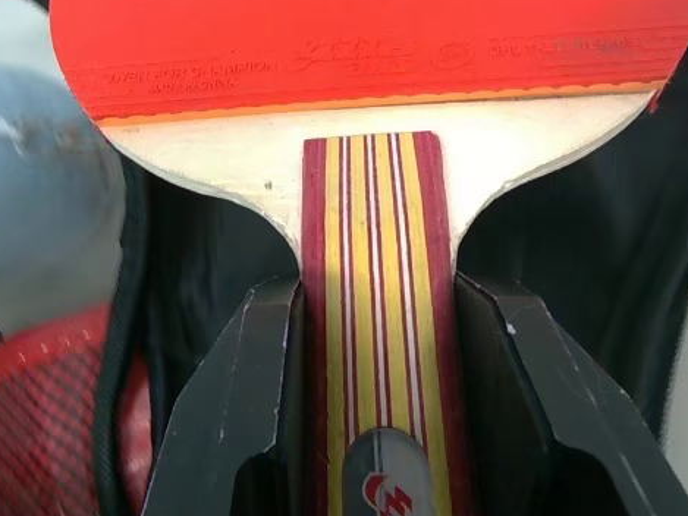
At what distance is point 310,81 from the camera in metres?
0.110

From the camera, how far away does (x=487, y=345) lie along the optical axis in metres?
0.075

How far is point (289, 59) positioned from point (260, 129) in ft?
0.053

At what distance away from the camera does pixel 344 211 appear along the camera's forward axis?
95 mm

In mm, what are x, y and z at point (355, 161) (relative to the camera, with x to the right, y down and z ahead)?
(2, -17, 101)

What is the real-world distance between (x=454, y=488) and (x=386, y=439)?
0.010 m

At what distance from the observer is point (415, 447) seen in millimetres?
77

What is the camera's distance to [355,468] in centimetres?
7.6

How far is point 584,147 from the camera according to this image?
0.105 metres

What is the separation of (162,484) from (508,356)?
40 mm

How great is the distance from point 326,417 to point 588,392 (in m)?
0.033

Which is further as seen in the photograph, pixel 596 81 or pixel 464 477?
pixel 596 81

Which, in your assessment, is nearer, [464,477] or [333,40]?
[464,477]

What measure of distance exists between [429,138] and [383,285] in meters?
0.031

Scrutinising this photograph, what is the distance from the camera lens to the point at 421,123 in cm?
10.7

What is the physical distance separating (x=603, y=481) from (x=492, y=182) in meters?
0.053

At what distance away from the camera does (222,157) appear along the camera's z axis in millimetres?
106

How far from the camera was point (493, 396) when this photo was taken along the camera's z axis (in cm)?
7.3

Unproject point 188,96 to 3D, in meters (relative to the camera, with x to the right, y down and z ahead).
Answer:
(-0.031, -0.032, 0.110)

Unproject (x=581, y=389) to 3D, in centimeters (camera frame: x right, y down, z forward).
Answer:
(2.6, 1.4, 6.5)

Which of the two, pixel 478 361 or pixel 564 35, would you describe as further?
pixel 564 35
